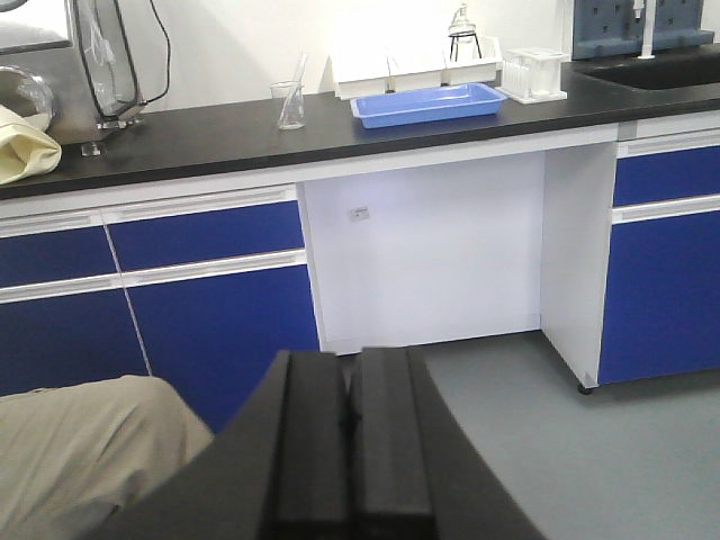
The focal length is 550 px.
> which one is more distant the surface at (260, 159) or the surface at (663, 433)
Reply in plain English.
Between the surface at (260, 159) and the surface at (663, 433), the object deeper in the scene is the surface at (663, 433).
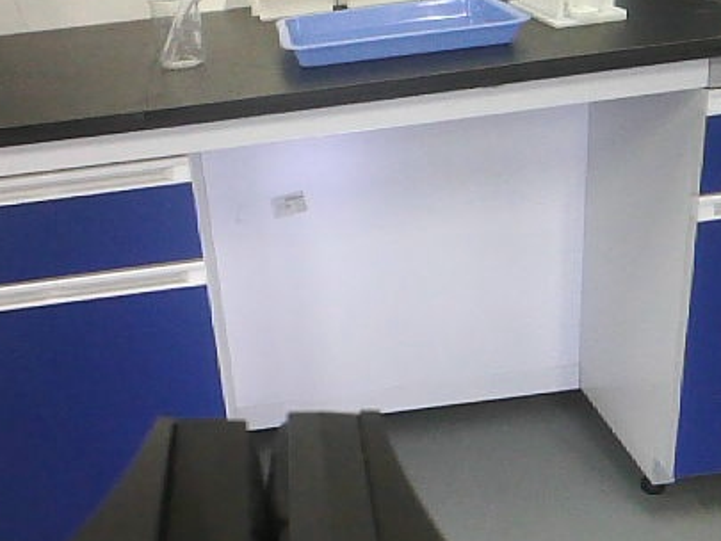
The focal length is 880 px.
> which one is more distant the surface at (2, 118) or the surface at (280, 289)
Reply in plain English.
Between the surface at (2, 118) and the surface at (280, 289), the object deeper in the scene is the surface at (280, 289).
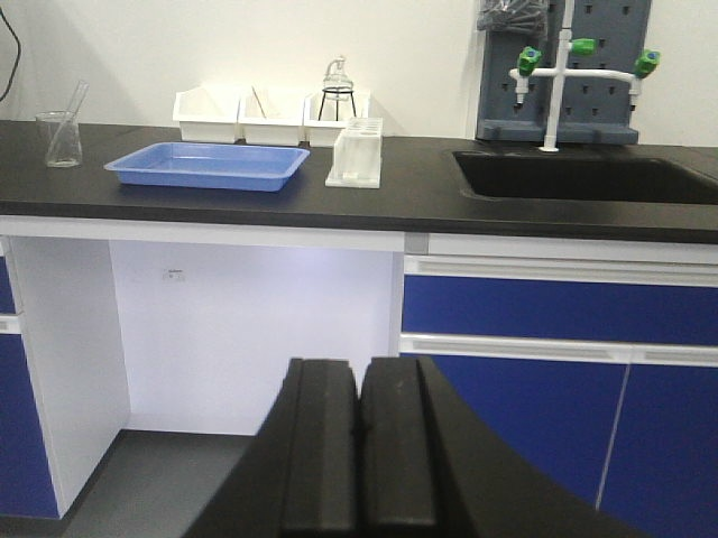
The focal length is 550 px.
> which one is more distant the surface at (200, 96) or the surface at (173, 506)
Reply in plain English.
Between the surface at (200, 96) and the surface at (173, 506), the object deeper in the scene is the surface at (200, 96).
